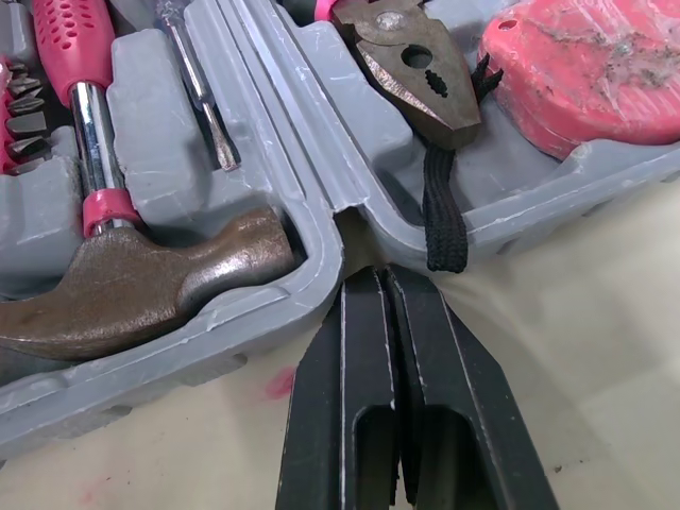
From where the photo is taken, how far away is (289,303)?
82 millimetres

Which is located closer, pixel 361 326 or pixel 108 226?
pixel 361 326

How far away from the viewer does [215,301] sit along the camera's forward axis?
0.084 m

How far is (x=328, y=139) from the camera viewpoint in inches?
3.98

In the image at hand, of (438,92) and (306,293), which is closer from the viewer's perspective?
(306,293)

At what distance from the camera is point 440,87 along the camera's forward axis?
0.111 metres

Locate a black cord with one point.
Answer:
(447, 211)

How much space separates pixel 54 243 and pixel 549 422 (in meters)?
0.119

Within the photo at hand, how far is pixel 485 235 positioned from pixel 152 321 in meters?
0.071

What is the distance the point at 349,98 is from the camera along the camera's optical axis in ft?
0.358

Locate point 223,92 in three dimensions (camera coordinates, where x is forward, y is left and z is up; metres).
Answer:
(0.113, 0.032, 0.044)

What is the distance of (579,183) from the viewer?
93 millimetres

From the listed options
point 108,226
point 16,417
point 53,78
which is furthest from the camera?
point 53,78

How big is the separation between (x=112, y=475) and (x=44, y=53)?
0.119 metres

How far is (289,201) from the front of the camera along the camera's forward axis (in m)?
0.093

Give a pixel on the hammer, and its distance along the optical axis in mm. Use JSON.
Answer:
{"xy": [139, 287], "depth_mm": 86}

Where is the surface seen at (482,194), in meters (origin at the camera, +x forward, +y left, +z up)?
(0.105, -0.036, 0.015)

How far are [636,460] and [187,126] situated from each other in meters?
0.128

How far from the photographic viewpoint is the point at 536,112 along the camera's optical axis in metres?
0.106
